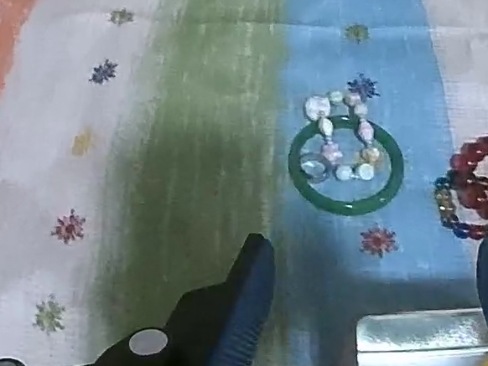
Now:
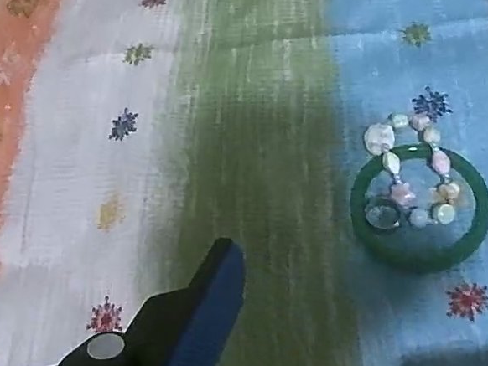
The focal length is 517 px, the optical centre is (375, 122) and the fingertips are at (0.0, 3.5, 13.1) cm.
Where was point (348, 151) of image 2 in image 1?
[290, 115]
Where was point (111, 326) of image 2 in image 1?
[72, 236]
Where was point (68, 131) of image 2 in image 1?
[51, 72]
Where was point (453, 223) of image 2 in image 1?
[371, 180]
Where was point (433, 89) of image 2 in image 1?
[366, 76]
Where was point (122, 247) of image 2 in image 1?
[91, 171]
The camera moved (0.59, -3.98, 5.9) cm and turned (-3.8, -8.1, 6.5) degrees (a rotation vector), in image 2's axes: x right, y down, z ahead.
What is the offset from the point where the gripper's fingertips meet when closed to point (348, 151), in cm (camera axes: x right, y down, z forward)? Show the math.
In image 1: (290, 115)
Lens distortion: small
Without the rotation = (290, 115) rotated by (3.8, 8.1, -6.5) degrees = (361, 86)
Parallax in y = 86 - 151 = -65 px
Pixels from centre = 86 - 122 = -36 px
Depth = (focal length * move down - pixels from centre * move ahead) / parallax = (517 * (-3.98) - (-36) * 5.9) / (-65) = (-2057.66 - (-212.4)) / (-65) = -1845.26 / (-65) = 28.4 cm
Right of the camera = (x - centre x) * depth / focal length = (348 - 375) * 28.4 / 517 = -1.5 cm
Down from the camera = (y - centre y) * depth / focal length = (151 - 122) * 28.4 / 517 = 1.6 cm
From the fingertips = (right, down, depth) - fingertips = (-1.5, 1.6, 28.4) - (0.0, 3.5, 13.1) = (-1.5, -1.9, 15.3) cm
Between the fingers? no
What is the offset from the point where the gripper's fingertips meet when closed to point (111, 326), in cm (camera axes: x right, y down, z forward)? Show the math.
In image 1: (72, 236)
Lens distortion: too large to triangulate
Depth by eye ~ 22.4 cm
Right of the camera ~ -13.5 cm
Down from the camera ~ 10.4 cm
From the fingertips = (right, down, depth) - fingertips = (-13.5, 10.4, 22.4) - (0.0, 3.5, 13.1) = (-13.5, 6.9, 9.3) cm
Between the fingers? no
